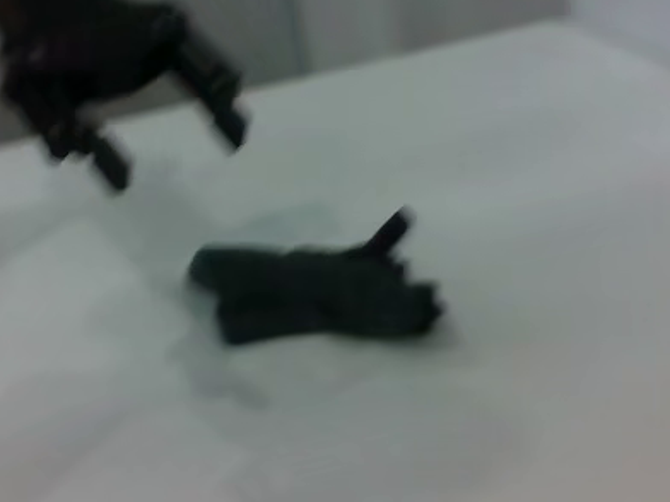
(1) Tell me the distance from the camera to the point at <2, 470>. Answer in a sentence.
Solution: It's about 46.0 centimetres away.
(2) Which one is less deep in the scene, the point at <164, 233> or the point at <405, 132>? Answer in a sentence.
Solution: The point at <164, 233> is closer.
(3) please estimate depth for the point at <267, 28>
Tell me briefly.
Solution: 182.9 centimetres from the camera.
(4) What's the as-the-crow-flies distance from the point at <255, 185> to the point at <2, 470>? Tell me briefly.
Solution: Roughly 29.0 centimetres in a straight line.
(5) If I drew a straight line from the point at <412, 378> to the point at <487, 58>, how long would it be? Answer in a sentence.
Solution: It's about 44.1 centimetres.
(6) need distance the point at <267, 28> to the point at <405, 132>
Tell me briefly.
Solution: Looks like 113.6 centimetres.
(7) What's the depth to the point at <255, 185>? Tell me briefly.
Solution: Looks like 69.4 centimetres.
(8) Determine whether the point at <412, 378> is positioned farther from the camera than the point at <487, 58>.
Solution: no
